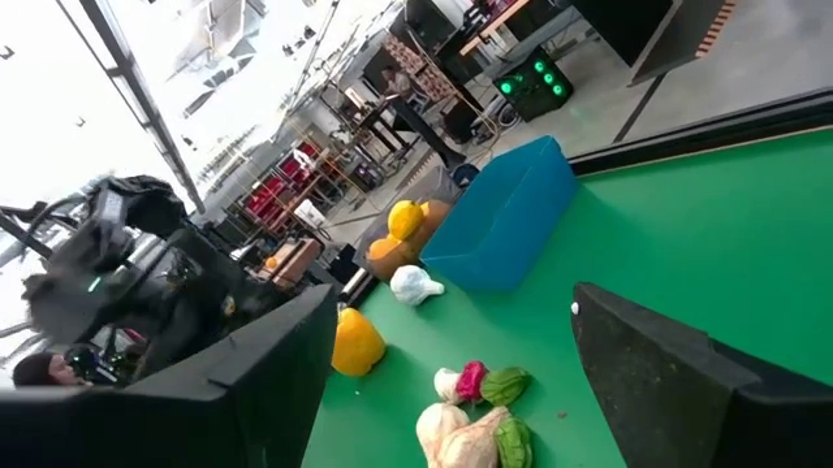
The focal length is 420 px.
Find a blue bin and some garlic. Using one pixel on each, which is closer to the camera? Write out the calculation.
Blue bin: at (482, 251), depth ≈ 42.2 cm
Garlic: at (447, 377), depth ≈ 37.0 cm
Depths: 37.0 < 42.2
Closer: garlic
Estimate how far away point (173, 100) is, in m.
4.00
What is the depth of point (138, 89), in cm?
315.2
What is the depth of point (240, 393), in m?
0.06
